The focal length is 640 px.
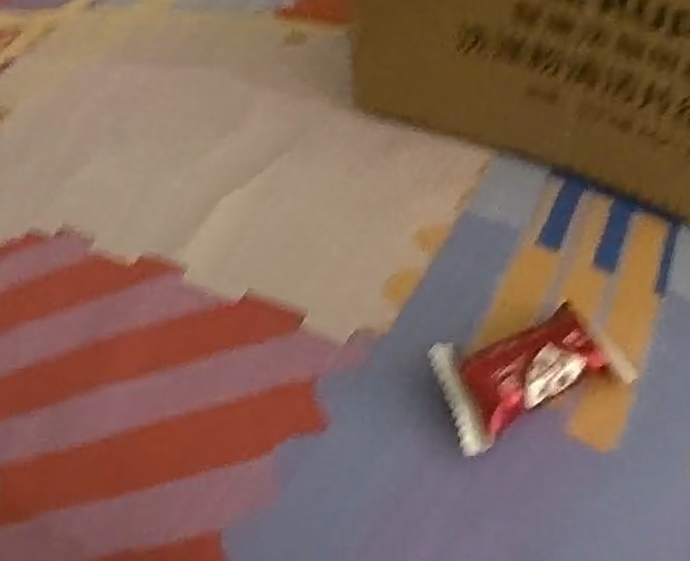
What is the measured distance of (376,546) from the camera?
164mm

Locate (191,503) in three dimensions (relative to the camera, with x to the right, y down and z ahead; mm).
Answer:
(-45, 65, 175)

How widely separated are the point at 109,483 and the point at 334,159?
169 millimetres

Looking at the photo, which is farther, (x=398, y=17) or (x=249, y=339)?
(x=398, y=17)

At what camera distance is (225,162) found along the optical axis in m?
0.287

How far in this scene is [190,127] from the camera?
31.1 centimetres

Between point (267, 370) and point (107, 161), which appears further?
point (107, 161)

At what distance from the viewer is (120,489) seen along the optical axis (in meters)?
0.179

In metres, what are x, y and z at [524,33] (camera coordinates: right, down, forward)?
(0.069, -0.100, 0.230)

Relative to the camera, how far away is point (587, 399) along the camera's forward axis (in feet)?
0.634

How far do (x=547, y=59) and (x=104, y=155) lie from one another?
0.688 ft

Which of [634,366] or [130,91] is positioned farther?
[130,91]

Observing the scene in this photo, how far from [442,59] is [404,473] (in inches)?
6.81

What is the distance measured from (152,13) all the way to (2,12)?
204 mm

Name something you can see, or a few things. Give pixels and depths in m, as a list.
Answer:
- red snack packet [525,374]: 0.180 m
- open cardboard box [618,42]: 0.211 m

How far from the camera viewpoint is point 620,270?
0.761ft

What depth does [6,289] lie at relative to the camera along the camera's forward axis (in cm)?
24.5

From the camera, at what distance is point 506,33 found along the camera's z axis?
0.234 metres
